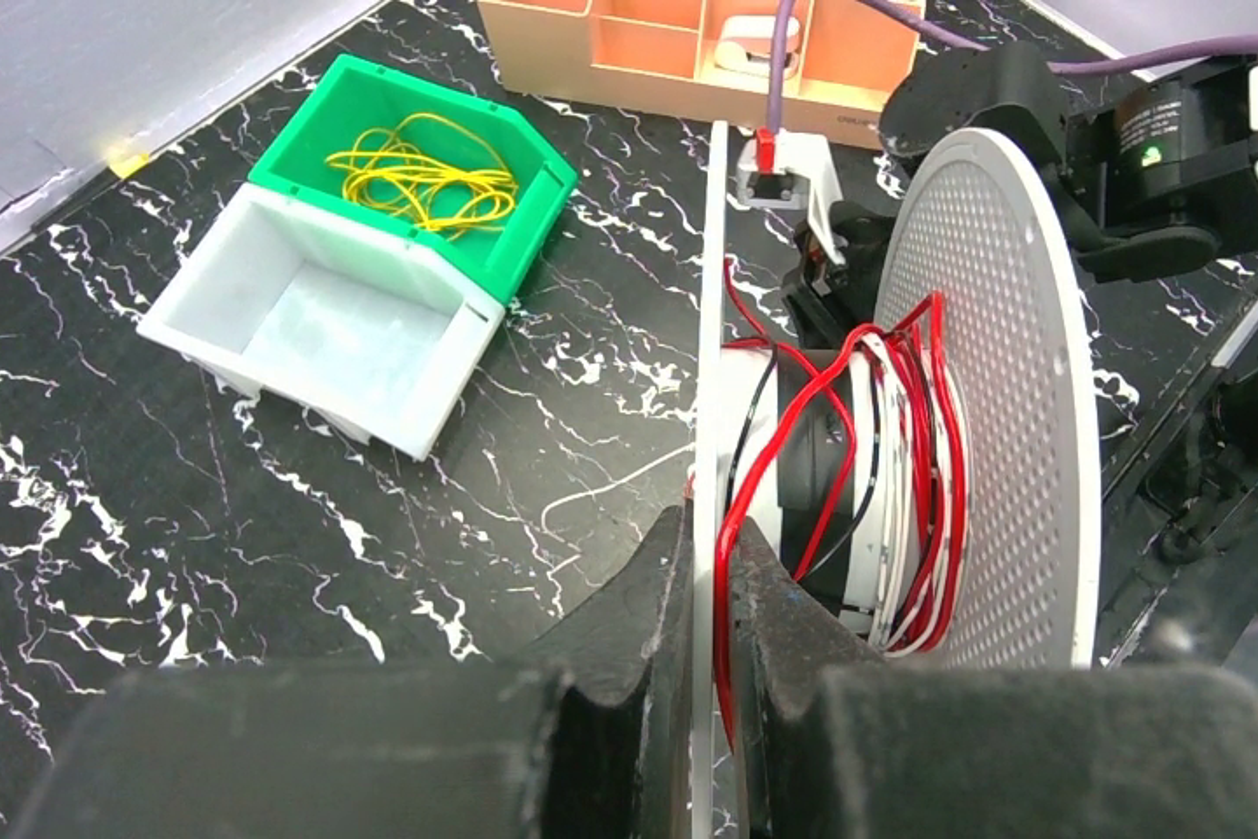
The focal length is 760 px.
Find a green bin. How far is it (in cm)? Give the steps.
Position in the image: (367, 97)
Edge pixels: (302, 107), (549, 226)
Size in the image = √((549 - 302)² + (226 - 107)²) = 274 px
Actual size ≈ 18.6 cm
Depth = focal length · actual size / size in the image = 760 · 18.6 / 274 = 51.6 cm
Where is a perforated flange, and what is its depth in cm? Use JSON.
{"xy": [979, 252], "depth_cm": 17.3}
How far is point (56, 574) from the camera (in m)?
0.48
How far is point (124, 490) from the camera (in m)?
0.50
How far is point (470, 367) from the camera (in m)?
0.51
